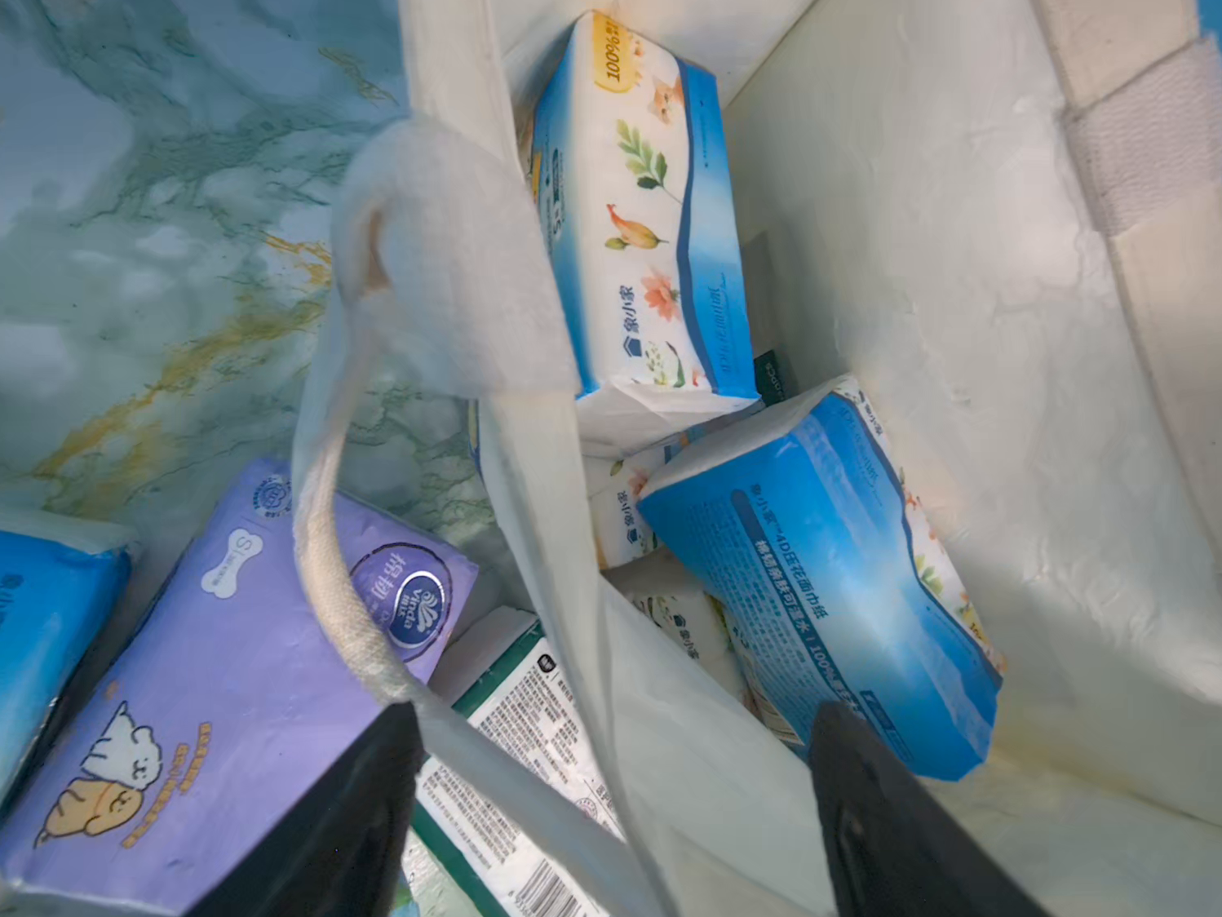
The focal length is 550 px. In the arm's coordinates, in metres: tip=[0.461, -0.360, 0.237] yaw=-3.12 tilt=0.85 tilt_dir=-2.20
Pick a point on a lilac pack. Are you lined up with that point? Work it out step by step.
Lilac pack: pixel (228, 705)
Where the gripper would land if lowered straight down: (591, 724)
Offset right in the picture ≈ -0.051 m
Offset up in the picture ≈ -0.022 m (measured in the arm's xy plane; from this camera angle, the point appears above the landing spot)
Picture right, in the arm's axes = (cos(yaw), sin(yaw)) = (cos(-3.12), sin(-3.12)) = (-1.000, -0.022)
Picture up, in the arm's axes = (-sin(yaw), cos(yaw)) = (0.022, -1.000)
Move = offset right · picture right + offset up · picture up = -0.051 · (-1.000, -0.022) + (-0.022) · (0.022, -1.000) = (0.051, 0.023) m
Goal = tip + move = (0.461, -0.360) + (0.051, 0.023) = (0.512, -0.337) m
Length of the move = √(0.051² + 0.023²) = 0.056 m
Lined up (within 0.02 m)? 0.056 ≥ 0.02, so no
